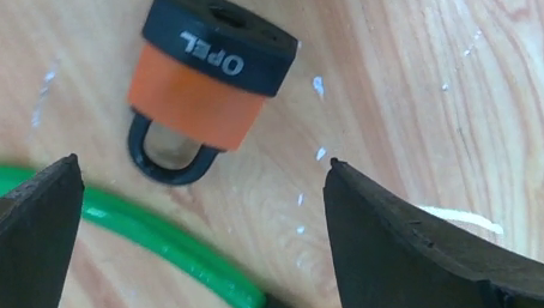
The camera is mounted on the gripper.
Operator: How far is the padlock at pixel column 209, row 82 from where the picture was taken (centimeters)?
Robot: around 15.5 centimeters
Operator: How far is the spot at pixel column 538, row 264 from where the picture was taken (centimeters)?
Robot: around 8.9 centimeters
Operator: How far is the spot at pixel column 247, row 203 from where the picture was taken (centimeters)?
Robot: around 20.5 centimeters
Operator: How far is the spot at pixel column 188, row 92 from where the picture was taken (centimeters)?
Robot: around 15.8 centimeters
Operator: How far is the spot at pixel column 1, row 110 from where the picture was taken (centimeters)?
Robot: around 19.4 centimeters
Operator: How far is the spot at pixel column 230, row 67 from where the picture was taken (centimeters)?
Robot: around 15.1 centimeters
